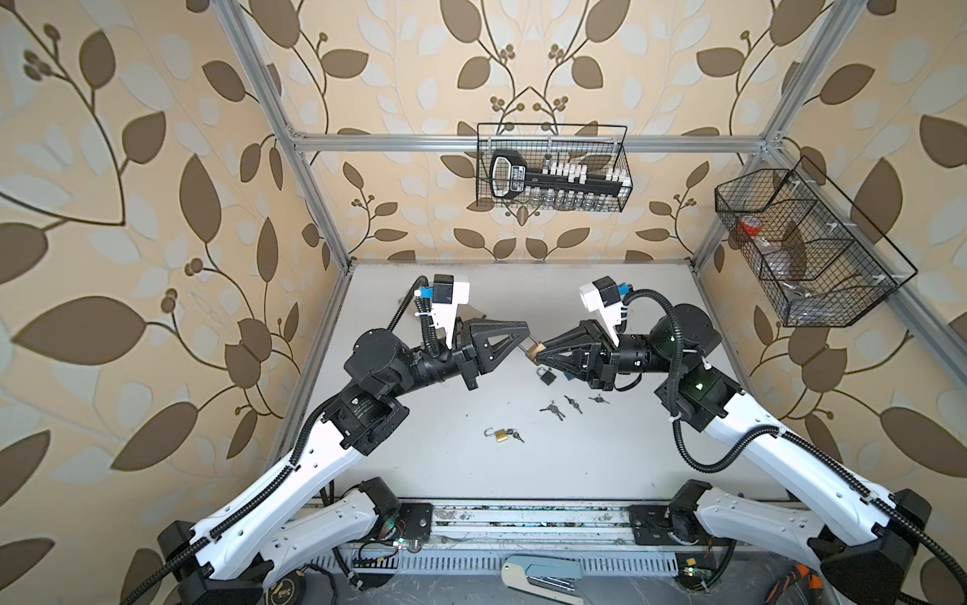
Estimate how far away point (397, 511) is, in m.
0.683
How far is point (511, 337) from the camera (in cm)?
51.6
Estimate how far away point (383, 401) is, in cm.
49.1
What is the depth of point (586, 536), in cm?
74.1
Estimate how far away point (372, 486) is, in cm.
67.2
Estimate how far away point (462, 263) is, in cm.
122.8
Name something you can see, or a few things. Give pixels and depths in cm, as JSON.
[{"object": "black padlock loose keys", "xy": [552, 407], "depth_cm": 90.9}, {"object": "brass padlock with keys", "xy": [500, 435], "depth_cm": 86.2}, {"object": "aluminium base rail", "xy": [470, 538], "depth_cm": 73.9}]
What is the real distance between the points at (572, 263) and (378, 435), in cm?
90.2
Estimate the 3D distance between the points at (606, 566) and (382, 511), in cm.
43.7
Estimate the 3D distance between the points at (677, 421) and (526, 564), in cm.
41.5
